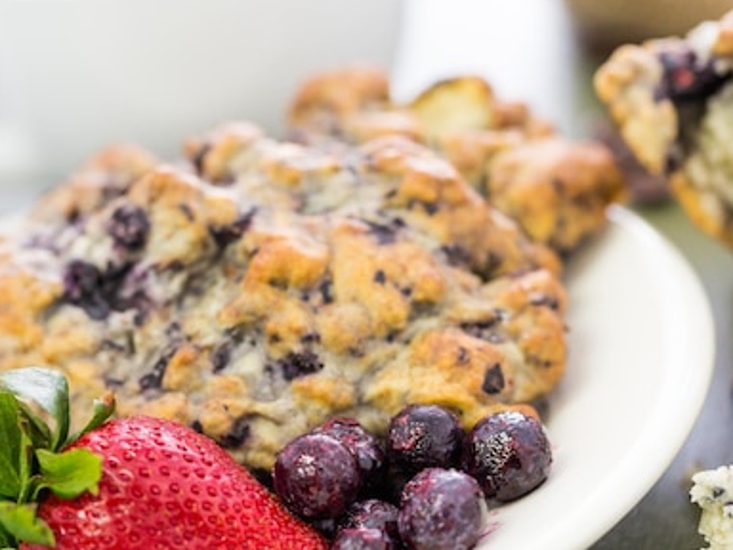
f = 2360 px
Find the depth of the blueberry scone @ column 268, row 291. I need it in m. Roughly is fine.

It's about 0.34 m away.

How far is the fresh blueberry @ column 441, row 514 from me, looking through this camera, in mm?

Estimated at 304 mm.

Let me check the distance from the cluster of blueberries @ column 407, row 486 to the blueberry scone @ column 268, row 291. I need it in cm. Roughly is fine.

They're about 4 cm apart.

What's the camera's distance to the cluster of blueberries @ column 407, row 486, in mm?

The cluster of blueberries @ column 407, row 486 sits about 311 mm away.

